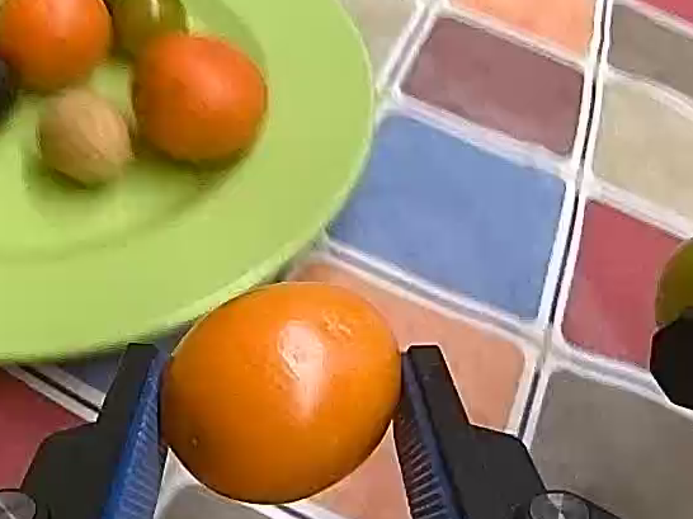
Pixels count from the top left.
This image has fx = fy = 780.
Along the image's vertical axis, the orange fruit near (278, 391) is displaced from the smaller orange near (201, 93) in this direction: down.
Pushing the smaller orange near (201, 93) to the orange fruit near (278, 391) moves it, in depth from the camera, closer
